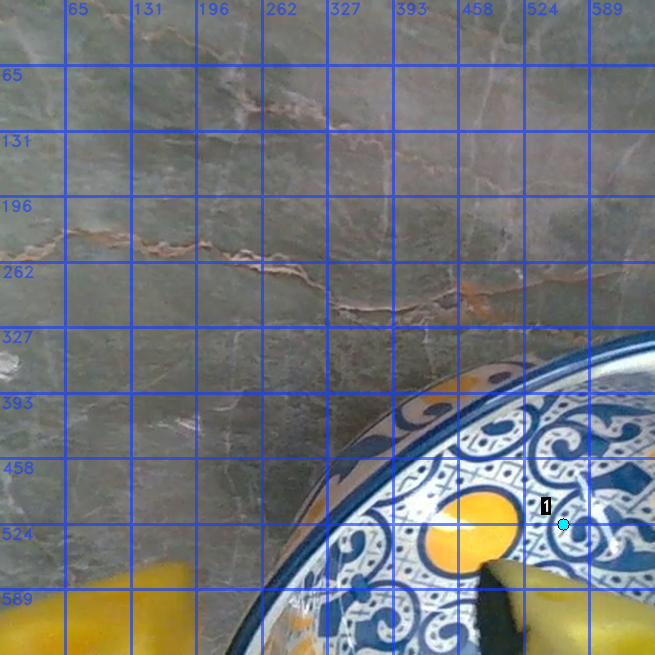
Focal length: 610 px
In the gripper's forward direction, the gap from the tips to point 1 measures 4.0 centimeters.
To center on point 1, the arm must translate right.
